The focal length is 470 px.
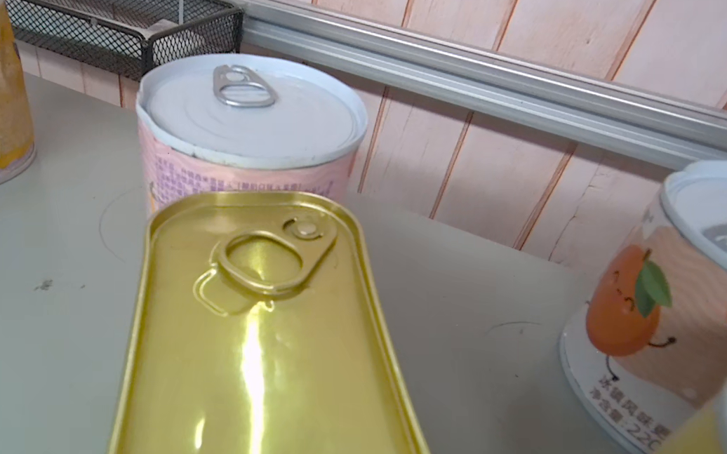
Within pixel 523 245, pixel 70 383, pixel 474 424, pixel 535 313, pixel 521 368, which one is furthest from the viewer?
pixel 523 245

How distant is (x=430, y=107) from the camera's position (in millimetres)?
406

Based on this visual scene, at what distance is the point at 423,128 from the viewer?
16.35 inches

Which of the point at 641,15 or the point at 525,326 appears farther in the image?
the point at 641,15

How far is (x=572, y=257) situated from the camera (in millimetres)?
428

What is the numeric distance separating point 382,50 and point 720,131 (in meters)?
0.203

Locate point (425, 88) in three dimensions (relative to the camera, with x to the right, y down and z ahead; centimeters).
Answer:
(3.8, -8.9, 35.7)

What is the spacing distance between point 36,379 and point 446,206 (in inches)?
14.29

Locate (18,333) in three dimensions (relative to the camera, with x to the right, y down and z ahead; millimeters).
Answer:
(-112, 32, 131)

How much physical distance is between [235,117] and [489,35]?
28.1cm

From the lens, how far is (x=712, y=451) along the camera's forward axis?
90 millimetres

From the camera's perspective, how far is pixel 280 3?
37.9 centimetres

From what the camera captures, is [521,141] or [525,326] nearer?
[525,326]

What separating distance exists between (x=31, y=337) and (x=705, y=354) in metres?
0.193

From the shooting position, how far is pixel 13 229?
166 millimetres

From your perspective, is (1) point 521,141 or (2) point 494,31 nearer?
(2) point 494,31

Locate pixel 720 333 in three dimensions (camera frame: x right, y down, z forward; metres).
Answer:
(0.086, 0.026, 0.137)

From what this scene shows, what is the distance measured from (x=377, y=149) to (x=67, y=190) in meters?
0.283

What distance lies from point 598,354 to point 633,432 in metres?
0.023

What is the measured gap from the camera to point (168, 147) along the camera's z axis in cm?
12.7

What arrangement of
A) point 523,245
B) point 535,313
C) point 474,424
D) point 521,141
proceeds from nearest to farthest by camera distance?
point 474,424 → point 535,313 → point 521,141 → point 523,245

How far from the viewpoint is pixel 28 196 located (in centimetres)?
18.2

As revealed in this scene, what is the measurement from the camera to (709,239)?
144 mm
